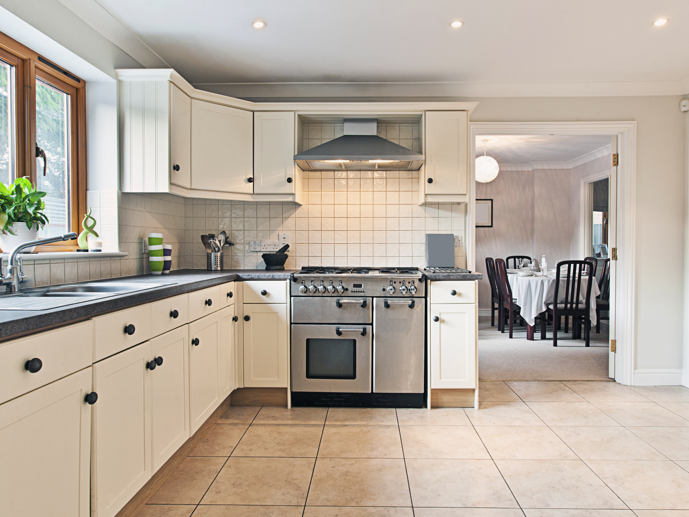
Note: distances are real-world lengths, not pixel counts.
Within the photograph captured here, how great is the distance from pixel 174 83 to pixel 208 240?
114 centimetres

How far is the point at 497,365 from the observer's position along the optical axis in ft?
12.8

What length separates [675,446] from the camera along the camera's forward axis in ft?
7.45

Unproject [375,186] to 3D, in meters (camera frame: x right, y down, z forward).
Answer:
(0.26, -0.59, 3.49)

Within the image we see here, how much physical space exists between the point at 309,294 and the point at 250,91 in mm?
1800

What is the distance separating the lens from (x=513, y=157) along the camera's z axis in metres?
6.37

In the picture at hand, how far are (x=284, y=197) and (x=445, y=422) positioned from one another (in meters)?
1.94

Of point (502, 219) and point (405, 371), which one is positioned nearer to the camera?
point (405, 371)

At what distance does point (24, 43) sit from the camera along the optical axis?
213cm

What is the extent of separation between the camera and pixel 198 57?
3.01 m

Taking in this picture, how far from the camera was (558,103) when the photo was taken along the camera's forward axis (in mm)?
3390

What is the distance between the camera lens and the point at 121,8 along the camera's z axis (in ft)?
7.82

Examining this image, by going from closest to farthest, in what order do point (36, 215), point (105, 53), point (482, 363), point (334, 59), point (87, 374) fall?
point (87, 374), point (36, 215), point (105, 53), point (334, 59), point (482, 363)

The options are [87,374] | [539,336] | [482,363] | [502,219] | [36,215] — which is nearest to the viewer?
[87,374]

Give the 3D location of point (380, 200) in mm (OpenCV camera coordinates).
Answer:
(297, -478, 3492)

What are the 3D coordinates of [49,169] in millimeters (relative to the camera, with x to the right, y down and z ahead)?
(-1603, -487, 2341)

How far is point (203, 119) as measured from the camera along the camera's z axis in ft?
9.82

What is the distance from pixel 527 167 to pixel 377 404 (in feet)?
17.9

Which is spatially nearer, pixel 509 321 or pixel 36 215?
pixel 36 215

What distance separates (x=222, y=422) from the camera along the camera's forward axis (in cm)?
267

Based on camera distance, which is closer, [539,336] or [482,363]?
[482,363]

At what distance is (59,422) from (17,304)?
501mm

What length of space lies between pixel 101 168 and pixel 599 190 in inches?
258
